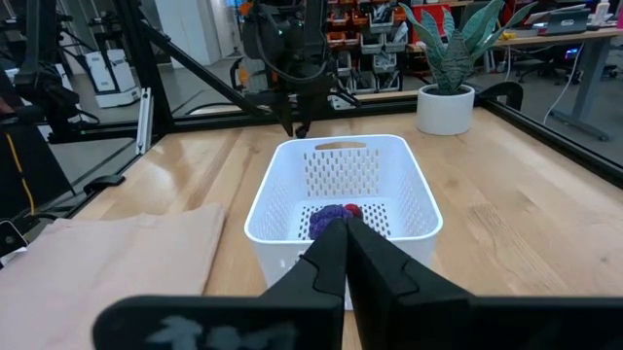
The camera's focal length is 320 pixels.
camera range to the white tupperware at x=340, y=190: 42.2 cm
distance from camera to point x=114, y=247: 37.2 cm
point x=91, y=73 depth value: 461.9 cm
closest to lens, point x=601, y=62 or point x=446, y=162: point x=446, y=162
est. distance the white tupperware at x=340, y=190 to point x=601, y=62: 365.9 cm
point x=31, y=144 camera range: 219.6 cm
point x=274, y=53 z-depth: 47.0 cm
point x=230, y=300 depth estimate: 3.5 cm
